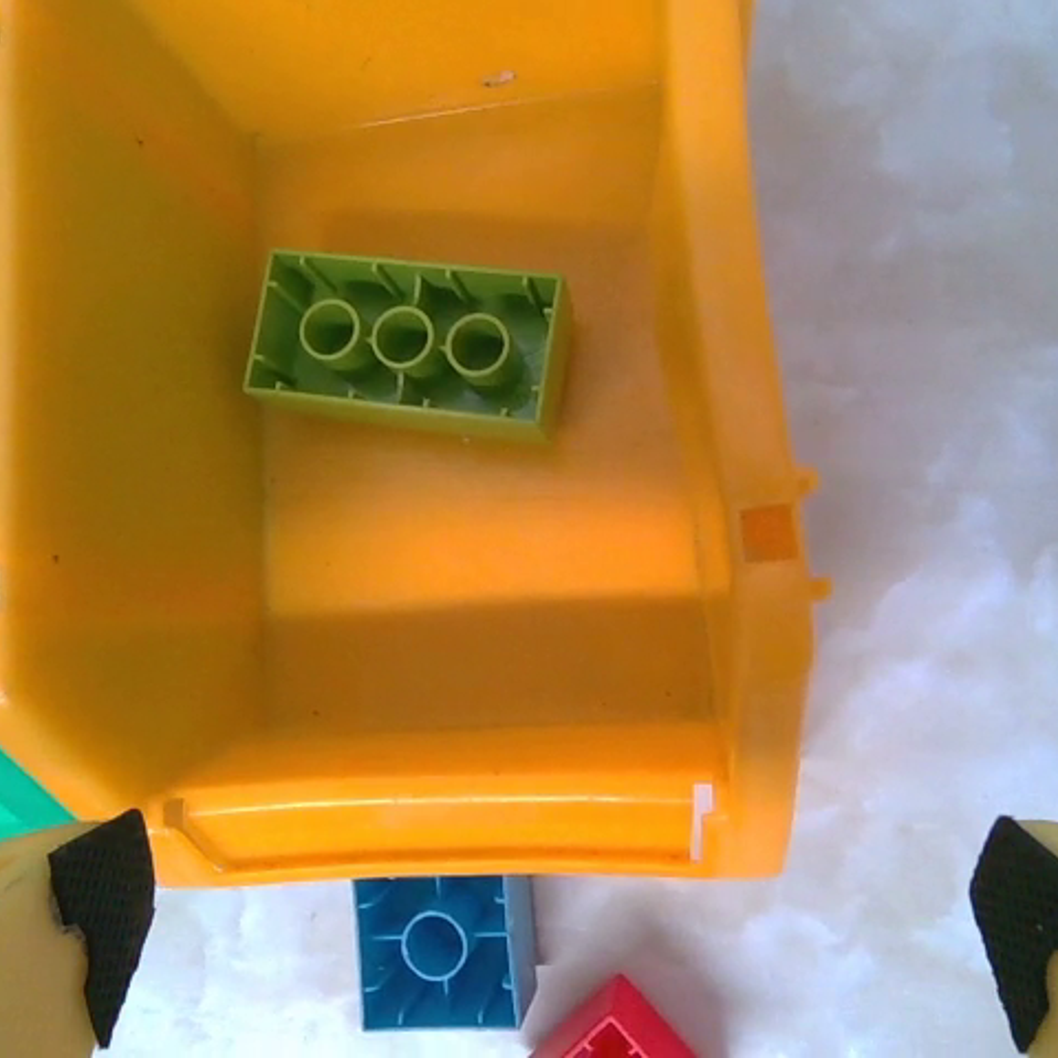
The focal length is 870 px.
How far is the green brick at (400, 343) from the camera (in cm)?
18.2
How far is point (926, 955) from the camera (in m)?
0.17
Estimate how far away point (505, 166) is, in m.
0.20
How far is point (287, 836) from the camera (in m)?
0.16
